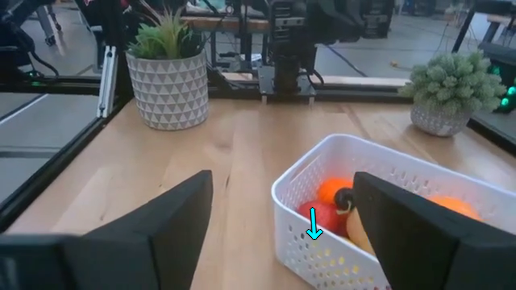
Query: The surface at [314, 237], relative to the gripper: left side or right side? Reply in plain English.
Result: For the surface at [314, 237], it's right.
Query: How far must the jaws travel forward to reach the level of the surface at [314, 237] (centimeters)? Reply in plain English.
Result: Looks like 6.7 cm.
